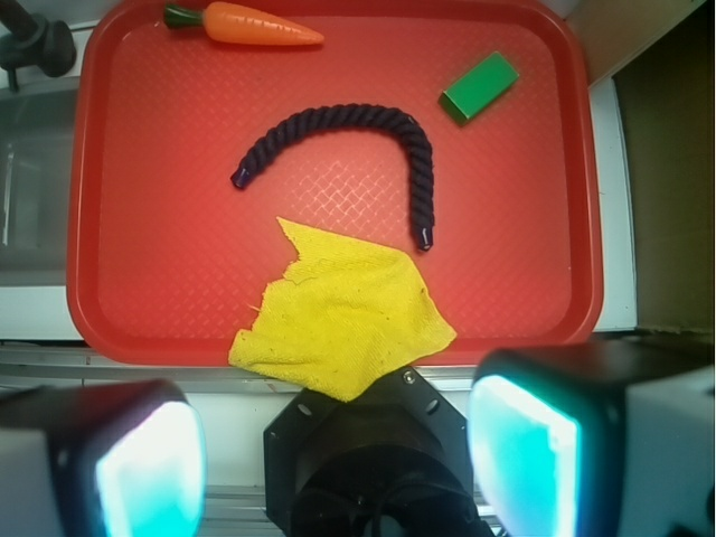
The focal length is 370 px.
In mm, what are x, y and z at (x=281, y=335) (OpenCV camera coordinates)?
(-42, 43, 261)

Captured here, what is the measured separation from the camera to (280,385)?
0.283 m

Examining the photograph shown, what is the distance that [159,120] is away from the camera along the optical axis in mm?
278

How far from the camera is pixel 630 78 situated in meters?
0.276

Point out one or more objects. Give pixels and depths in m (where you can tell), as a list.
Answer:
- rope (367,116)
- green block (479,87): 0.274 m

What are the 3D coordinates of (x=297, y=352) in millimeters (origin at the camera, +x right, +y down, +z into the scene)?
(-30, 55, 255)

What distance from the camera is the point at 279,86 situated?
0.281 metres

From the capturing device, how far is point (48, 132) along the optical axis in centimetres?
28.6

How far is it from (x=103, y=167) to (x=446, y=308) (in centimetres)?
28.6

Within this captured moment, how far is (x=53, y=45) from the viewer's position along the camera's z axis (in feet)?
0.857

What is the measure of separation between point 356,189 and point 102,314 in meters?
0.215

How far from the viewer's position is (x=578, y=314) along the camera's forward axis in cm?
27.2

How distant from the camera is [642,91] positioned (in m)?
0.267

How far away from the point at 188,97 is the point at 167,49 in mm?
46

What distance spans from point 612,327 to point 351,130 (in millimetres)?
263
